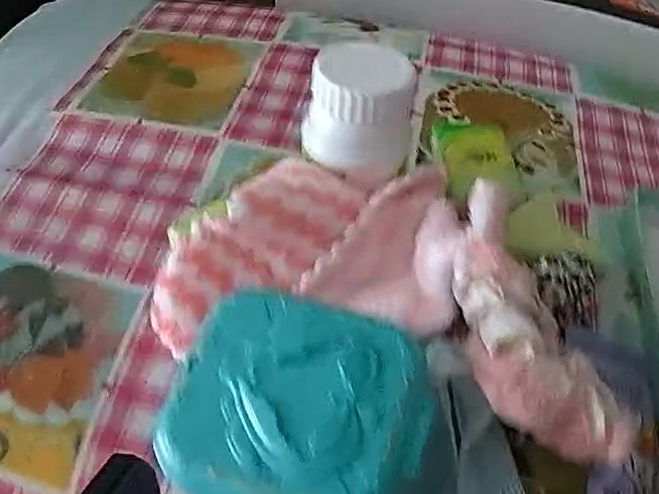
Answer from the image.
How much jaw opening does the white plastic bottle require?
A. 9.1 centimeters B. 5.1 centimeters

B

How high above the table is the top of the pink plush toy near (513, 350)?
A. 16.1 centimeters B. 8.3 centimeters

B

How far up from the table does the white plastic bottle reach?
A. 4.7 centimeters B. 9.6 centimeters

B

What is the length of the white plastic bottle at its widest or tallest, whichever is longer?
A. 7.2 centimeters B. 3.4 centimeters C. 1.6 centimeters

A

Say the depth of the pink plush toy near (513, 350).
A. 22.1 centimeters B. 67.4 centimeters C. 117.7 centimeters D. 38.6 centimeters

A

